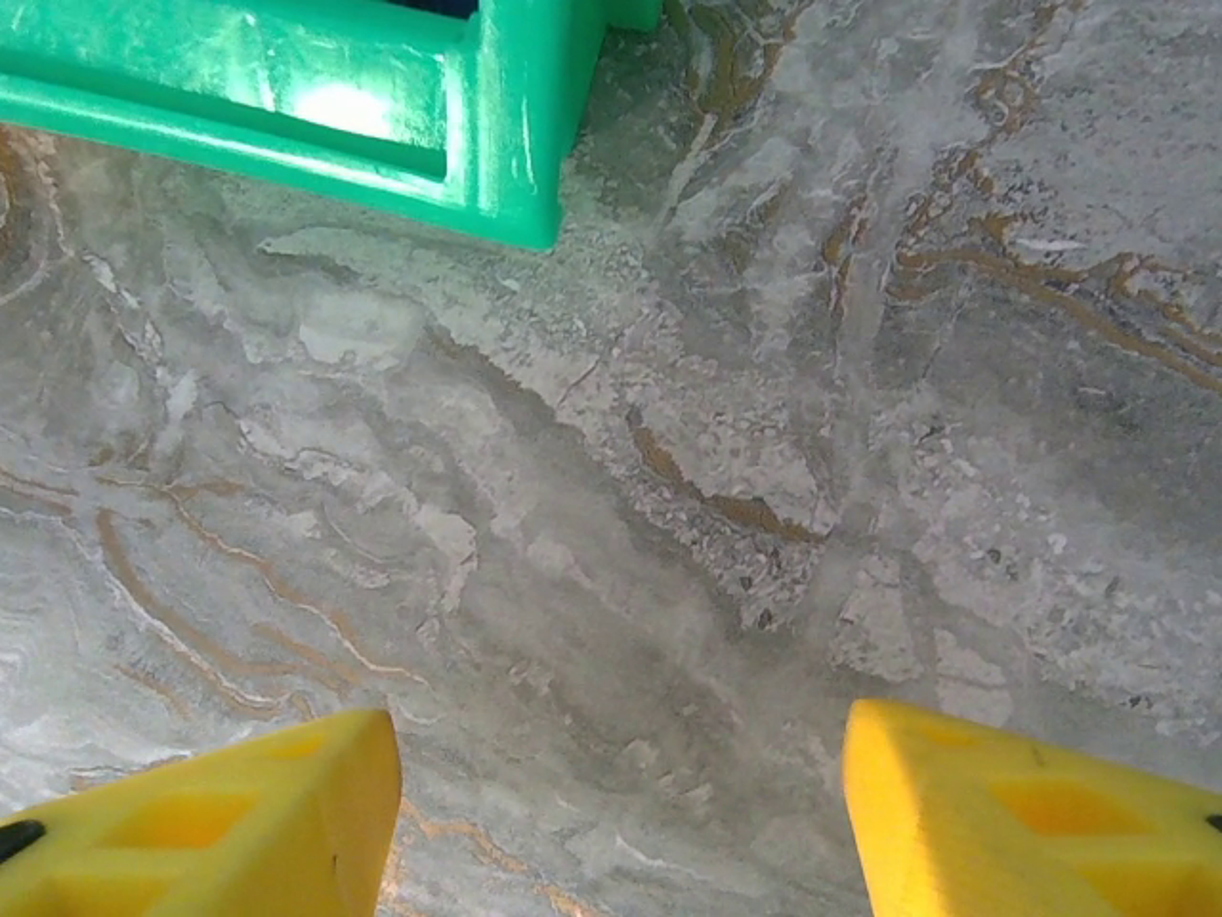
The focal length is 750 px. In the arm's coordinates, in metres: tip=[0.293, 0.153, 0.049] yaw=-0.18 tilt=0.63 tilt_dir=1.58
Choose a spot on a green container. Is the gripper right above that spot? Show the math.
Green container: at (440, 119)
Spot straight below the gripper: (647, 702)
Offset right in the image ~ -0.023 m
Offset up in the image ~ 0.084 m
Image right, in the arm's axes = (cos(yaw), sin(yaw)) = (cos(-0.18), sin(-0.18)) = (0.984, -0.179)
Image up, in the arm's axes = (-sin(yaw), cos(yaw)) = (0.179, 0.984)
Move = offset right * image right + offset up * image up = -0.023 * (0.984, -0.179) + 0.084 * (0.179, 0.984) = (-0.008, 0.087) m
New position = tip + move = (0.293, 0.153) + (-0.008, 0.087) = (0.285, 0.240) m
Length of the move = sqrt((-0.008)**2 + 0.087**2) = 0.087 m
Lined up (within 0.02 m)? 0.087 >= 0.02, so no
